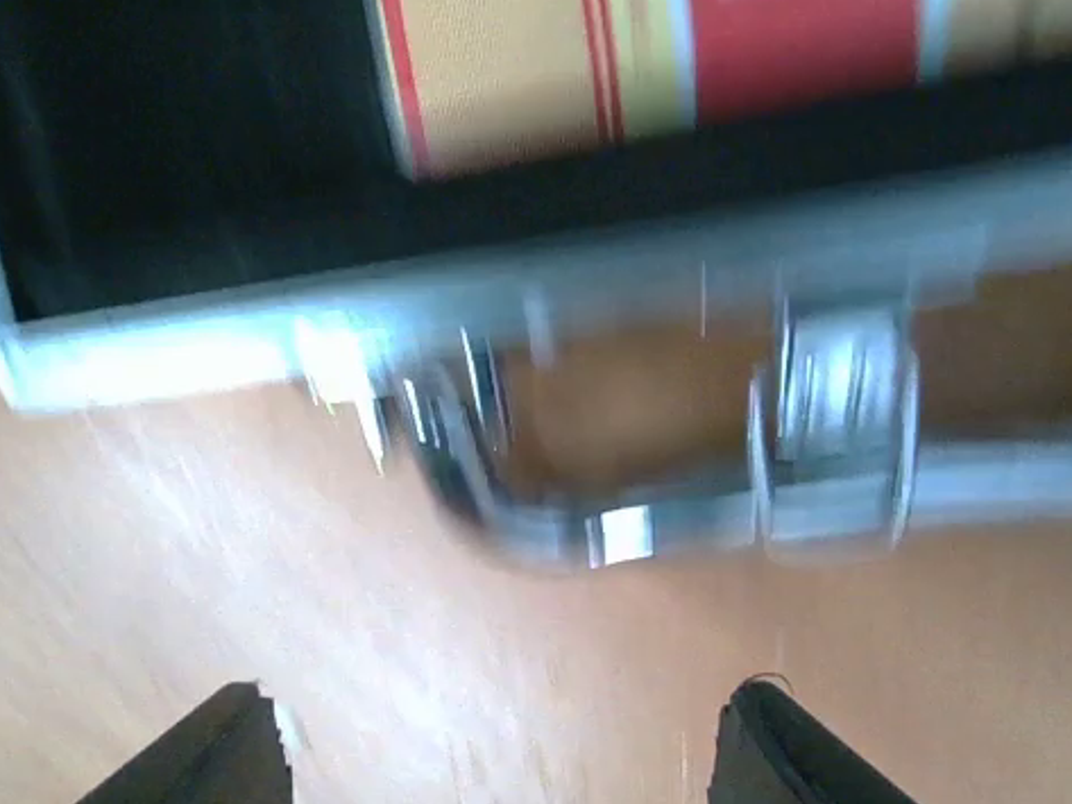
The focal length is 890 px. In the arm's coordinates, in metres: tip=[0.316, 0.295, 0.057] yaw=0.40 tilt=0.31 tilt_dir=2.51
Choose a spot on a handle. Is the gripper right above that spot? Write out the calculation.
Handle: at (669, 494)
Where the gripper would land: (543, 576)
Error right in the picture ≈ 0.018 m
Error up in the picture ≈ 0.015 m
Picture right, in the arm's axes = (cos(yaw), sin(yaw)) = (cos(0.40), sin(0.40)) = (0.921, 0.389)
Picture up, in the arm's axes = (-sin(yaw), cos(yaw)) = (-0.389, 0.921)
Move = error right · picture right + error up · picture up = 0.018 · (0.921, 0.389) + 0.015 · (-0.389, 0.921) = (0.011, 0.021) m
New position = tip + move = (0.316, 0.295) + (0.011, 0.021) = (0.327, 0.316) m
Distance to move = √(0.011² + 0.021²) = 0.024 m
Lined up (within 0.02 m)? 0.024 ≥ 0.02, so no
